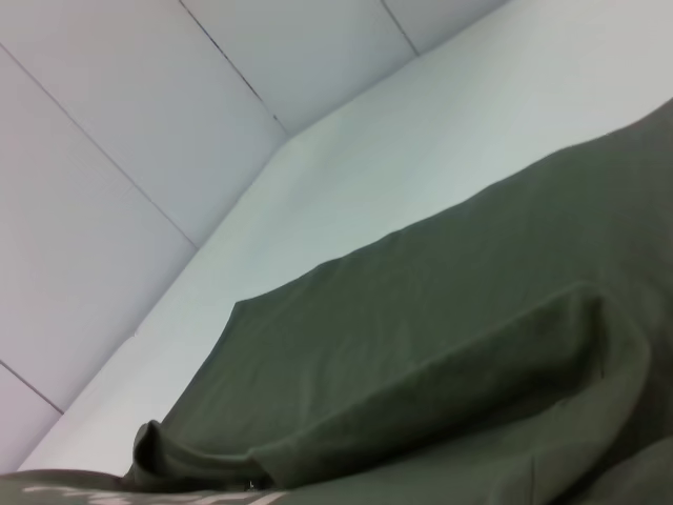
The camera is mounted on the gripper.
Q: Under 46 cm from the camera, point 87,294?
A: No
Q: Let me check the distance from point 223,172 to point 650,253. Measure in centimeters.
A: 105.6
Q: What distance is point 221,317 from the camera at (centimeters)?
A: 80.0
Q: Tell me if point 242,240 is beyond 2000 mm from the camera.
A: No
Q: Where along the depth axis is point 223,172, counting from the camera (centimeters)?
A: 131.6
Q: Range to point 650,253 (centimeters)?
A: 36.3
